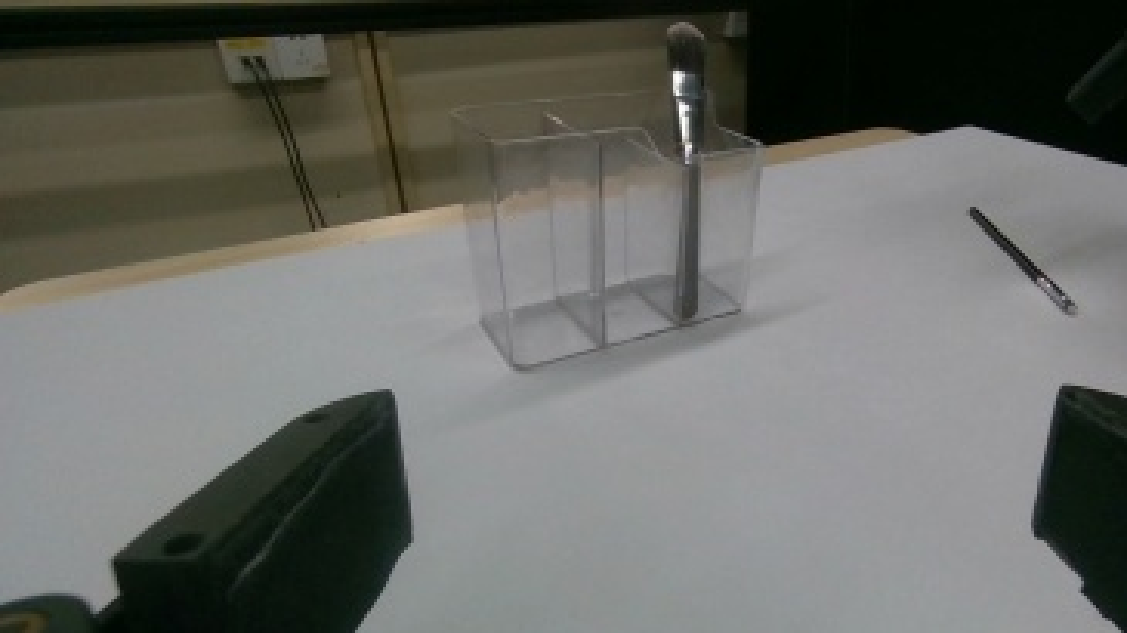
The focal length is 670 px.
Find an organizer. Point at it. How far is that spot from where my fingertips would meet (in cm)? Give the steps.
Where the fingertips would meet: pixel (712, 414), depth ≈ 11.4 cm
Organizer: pixel (569, 165), depth ≈ 25.9 cm
Forward = object depth - fingertip depth = 25.9 - 11.4 = 14.5 cm
Right of the fingertips ≈ -4.3 cm
Down from the fingertips ≈ -8.7 cm
Total distance = √(forward² + right² + down²) = √(14.5² + (-4.3)² + (-8.7)²) = 17.4 cm
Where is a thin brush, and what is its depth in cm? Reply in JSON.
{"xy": [683, 35], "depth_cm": 32.1}
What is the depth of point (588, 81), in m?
1.621
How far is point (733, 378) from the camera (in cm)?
29.8
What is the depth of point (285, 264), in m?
0.384
